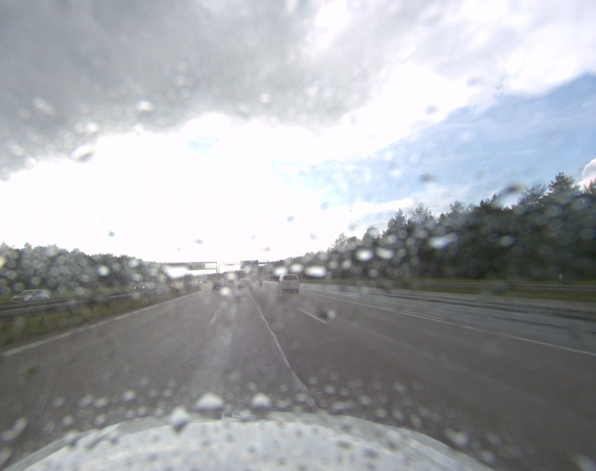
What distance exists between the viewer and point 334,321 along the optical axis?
12379mm

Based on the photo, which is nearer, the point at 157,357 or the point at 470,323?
the point at 157,357

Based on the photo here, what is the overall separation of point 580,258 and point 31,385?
3864cm

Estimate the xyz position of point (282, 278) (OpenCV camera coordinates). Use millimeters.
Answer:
(-1772, 4224, 35010)

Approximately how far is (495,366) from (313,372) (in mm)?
3050

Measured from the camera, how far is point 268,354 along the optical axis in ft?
22.9

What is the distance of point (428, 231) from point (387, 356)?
167 ft

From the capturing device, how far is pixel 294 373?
18.3 feet

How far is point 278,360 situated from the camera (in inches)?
257

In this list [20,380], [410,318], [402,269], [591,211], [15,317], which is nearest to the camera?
[20,380]

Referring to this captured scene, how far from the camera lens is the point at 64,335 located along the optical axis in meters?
9.10

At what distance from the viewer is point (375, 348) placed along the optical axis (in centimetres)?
775

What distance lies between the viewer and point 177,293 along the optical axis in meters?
32.8

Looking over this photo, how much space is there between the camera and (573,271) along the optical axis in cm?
3172

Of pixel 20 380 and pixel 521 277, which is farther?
pixel 521 277

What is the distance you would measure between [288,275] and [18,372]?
2917cm

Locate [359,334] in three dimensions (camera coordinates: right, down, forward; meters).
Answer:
(1.54, 2.60, 9.76)

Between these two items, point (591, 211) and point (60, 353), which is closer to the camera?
point (60, 353)

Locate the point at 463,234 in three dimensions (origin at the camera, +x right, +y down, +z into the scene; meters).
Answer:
(19.32, 0.17, 48.19)

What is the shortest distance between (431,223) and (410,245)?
6994 mm

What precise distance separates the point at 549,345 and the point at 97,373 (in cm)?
902

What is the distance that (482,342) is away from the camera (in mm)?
8670

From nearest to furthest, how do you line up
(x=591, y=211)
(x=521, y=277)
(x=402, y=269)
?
(x=591, y=211)
(x=521, y=277)
(x=402, y=269)
